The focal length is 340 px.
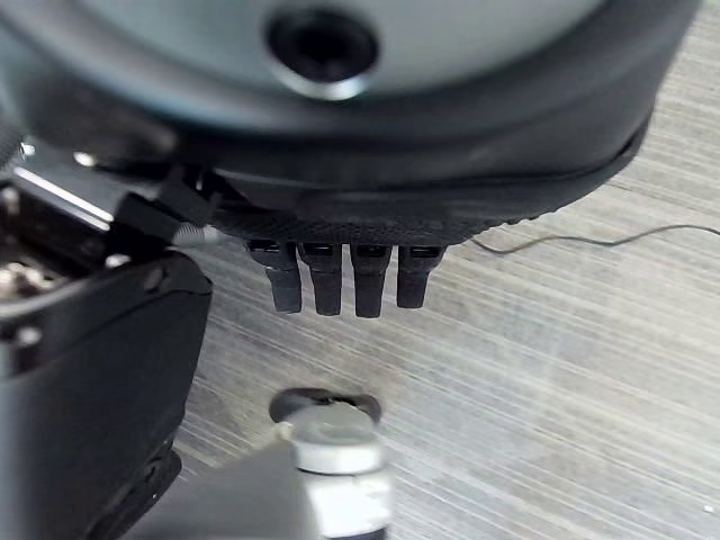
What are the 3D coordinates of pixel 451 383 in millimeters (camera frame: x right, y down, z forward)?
(141, 155, 518)

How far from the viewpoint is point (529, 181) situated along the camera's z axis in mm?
67

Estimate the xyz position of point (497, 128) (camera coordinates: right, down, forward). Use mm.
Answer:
(23, -25, 55)

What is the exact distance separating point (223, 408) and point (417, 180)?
1.916ft

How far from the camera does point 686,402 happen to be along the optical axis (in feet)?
1.570

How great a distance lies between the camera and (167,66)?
0.045m

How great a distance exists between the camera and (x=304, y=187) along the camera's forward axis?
6.4cm

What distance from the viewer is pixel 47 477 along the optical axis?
62 millimetres

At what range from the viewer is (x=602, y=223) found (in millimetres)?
549

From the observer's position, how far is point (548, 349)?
20.19 inches

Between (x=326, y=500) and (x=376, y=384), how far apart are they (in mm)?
306

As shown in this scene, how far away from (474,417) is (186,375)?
1.629 ft

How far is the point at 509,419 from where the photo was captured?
1.636 ft

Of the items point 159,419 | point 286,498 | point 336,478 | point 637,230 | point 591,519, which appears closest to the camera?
point 159,419

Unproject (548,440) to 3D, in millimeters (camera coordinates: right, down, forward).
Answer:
(271, 228, 487)

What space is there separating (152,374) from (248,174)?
5.4cm

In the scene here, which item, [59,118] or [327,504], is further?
[327,504]

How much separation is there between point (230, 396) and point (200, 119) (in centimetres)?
57.5

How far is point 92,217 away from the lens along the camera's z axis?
0.193 feet

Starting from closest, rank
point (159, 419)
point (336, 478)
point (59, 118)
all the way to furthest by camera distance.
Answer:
1. point (59, 118)
2. point (159, 419)
3. point (336, 478)

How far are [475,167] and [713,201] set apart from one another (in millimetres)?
733

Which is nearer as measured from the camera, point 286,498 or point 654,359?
point 286,498

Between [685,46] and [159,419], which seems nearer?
[159,419]
